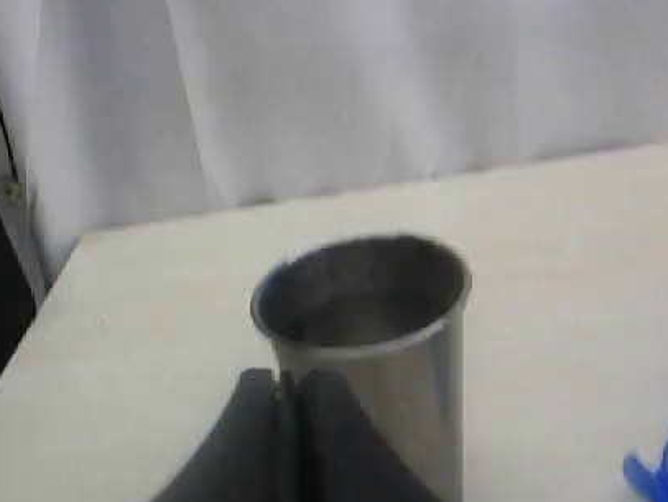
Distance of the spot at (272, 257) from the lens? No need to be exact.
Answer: 619 mm.
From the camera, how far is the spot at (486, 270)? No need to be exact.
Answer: 540 mm.
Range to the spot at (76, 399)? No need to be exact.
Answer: 503 mm.
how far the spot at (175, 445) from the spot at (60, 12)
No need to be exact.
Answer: 363 mm.
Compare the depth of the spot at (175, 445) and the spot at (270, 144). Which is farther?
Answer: The spot at (270, 144).
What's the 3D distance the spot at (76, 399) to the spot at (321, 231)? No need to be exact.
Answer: 232 mm.
